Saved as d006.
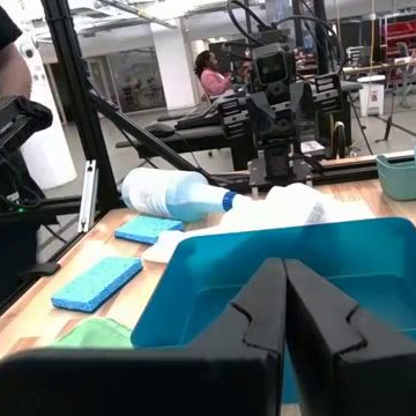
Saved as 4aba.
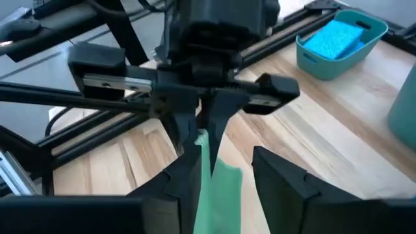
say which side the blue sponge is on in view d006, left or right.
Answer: left
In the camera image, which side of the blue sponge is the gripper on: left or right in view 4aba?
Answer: left
